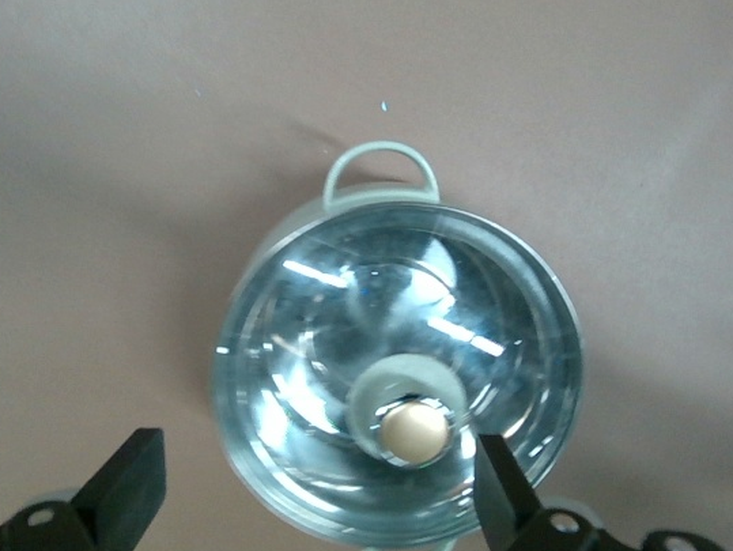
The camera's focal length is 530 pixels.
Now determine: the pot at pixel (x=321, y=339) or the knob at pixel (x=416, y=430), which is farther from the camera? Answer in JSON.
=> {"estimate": "pot"}
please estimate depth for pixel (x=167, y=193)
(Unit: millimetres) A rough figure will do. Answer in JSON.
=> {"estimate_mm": 434}
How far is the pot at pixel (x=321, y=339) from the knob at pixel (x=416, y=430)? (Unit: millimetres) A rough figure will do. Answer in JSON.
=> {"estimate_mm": 166}
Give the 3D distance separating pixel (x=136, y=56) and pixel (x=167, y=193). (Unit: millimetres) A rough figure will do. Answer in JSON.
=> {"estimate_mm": 111}
